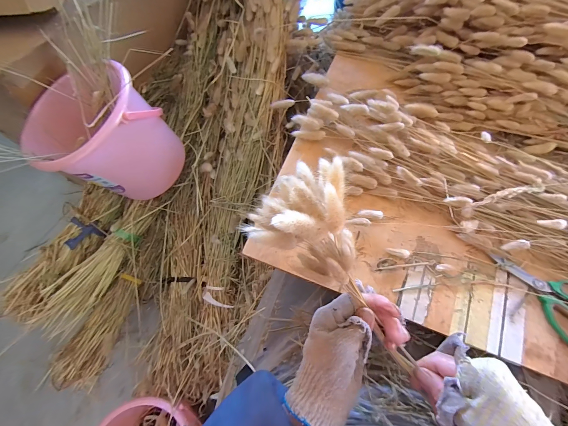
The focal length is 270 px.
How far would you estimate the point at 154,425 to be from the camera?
2.112 feet

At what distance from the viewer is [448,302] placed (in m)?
0.35

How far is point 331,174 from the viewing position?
0.729ft

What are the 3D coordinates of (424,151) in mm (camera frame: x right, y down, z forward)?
(215, -94, 412)

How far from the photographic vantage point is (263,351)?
1.414 ft

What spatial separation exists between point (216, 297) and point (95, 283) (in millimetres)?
258

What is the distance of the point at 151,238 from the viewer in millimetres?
650

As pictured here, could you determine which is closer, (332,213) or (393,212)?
(332,213)

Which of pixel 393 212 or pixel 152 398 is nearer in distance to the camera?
pixel 393 212

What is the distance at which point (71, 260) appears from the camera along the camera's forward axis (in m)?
0.63

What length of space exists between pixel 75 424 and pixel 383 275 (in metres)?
0.90

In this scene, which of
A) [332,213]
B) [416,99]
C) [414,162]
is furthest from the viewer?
[416,99]

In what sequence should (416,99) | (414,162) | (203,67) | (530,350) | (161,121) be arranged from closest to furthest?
(530,350) → (414,162) → (416,99) → (161,121) → (203,67)

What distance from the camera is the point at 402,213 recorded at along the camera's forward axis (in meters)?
0.41

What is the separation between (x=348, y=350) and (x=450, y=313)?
179mm

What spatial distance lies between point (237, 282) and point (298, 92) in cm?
54.5

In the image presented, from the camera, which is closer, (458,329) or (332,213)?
(332,213)

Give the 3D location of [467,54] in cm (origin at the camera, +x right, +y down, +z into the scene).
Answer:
(31.0, -26.7, 45.4)

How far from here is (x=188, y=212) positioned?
665 millimetres

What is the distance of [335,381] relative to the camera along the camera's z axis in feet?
0.83

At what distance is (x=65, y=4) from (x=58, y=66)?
11.3cm

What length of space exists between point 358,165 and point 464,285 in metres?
0.22

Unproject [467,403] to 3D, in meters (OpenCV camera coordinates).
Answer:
(0.160, 0.166, 0.235)
